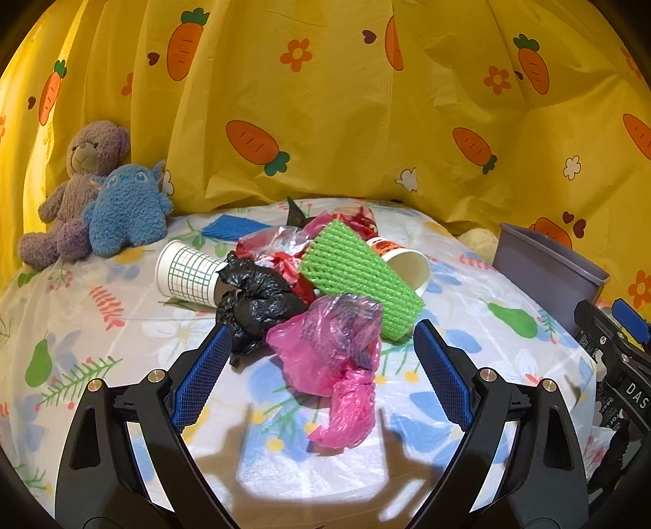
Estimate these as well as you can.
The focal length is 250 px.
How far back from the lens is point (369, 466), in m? Close to 0.120 metres.
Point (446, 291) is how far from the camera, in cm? Looks like 30.2 centimetres.
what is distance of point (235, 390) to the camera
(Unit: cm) Roughly 17.0 centimetres from the viewpoint.
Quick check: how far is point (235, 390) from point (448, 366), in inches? It's about 6.4 inches.
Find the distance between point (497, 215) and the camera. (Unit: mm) Approximately 600 millimetres.
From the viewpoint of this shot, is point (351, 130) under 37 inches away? yes
